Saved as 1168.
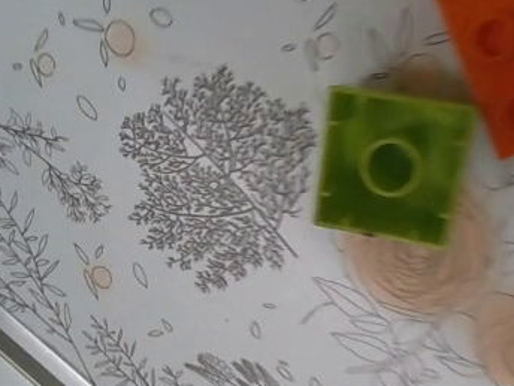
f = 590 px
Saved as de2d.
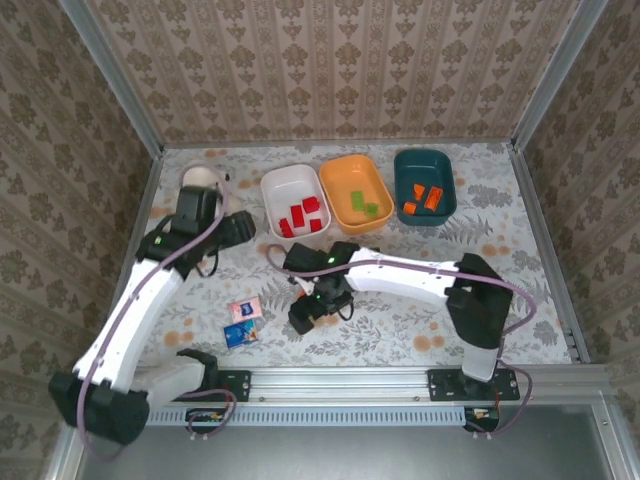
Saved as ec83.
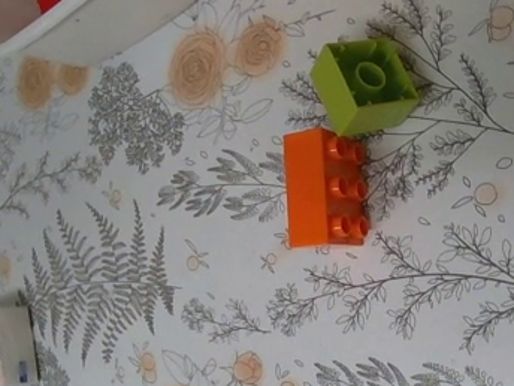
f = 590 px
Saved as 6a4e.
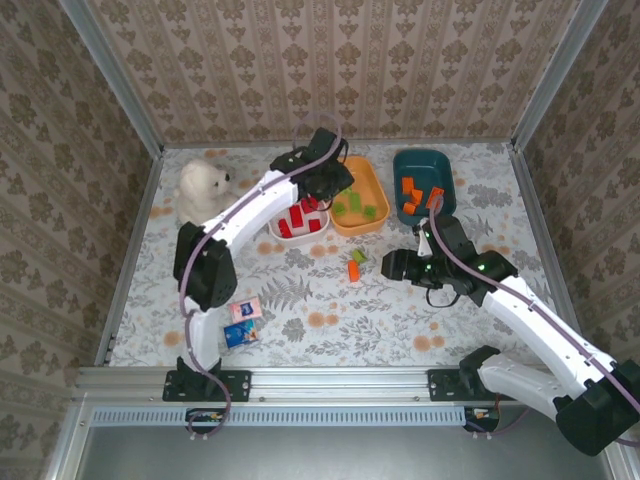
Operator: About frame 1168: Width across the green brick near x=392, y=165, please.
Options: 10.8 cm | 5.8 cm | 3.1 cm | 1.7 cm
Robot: 3.1 cm
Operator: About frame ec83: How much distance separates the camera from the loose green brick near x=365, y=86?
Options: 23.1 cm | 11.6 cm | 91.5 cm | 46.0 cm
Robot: 23.1 cm
